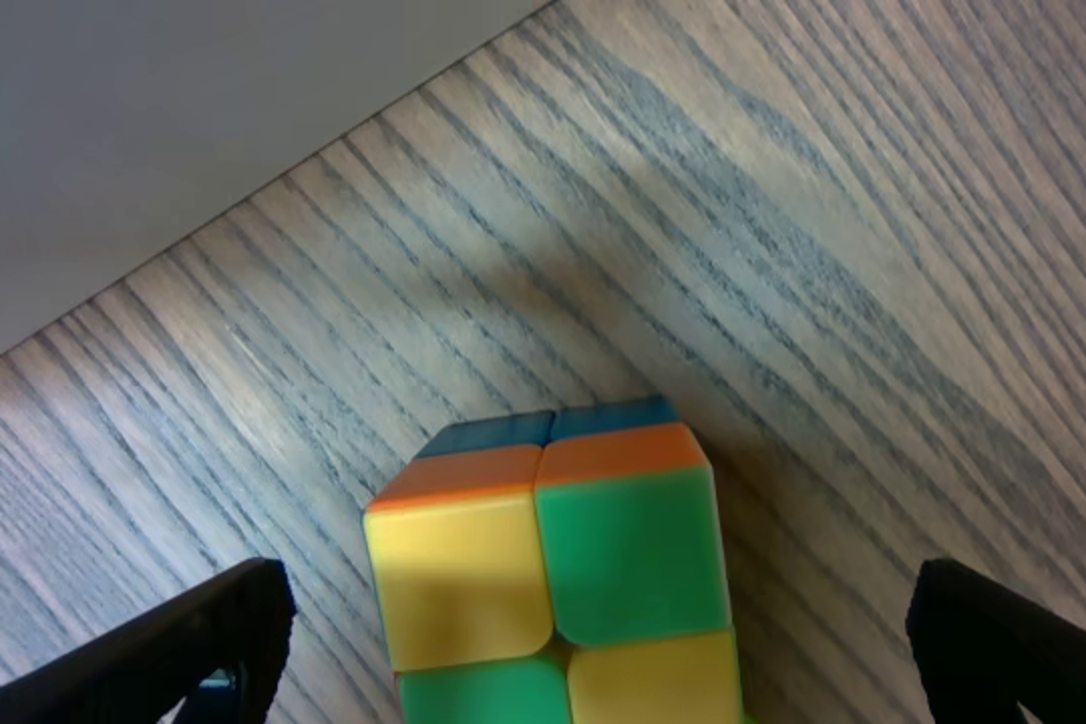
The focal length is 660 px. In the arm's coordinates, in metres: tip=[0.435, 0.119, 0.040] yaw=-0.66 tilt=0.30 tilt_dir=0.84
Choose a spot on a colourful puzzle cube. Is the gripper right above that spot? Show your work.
Colourful puzzle cube: at (541, 523)
Going straight down, the gripper lands at: (590, 598)
Offset right in the image ≈ -0.007 m
Offset up in the image ≈ 0.012 m
Image right, in the arm's axes = (cos(yaw), sin(yaw)) = (cos(-0.66), sin(-0.66)) = (0.790, -0.613)
Image up, in the arm's axes = (-sin(yaw), cos(yaw)) = (0.613, 0.790)
Move = offset right * image right + offset up * image up = -0.007 * (0.790, -0.613) + 0.012 * (0.613, 0.790) = (0.002, 0.014) m
New position = tip + move = (0.435, 0.119) + (0.002, 0.014) = (0.437, 0.133) m
Length of the move = sqrt(0.002^2 + 0.014^2) = 0.014 m
Lined up (within 0.02 m)? 0.014 < 0.02, so yes
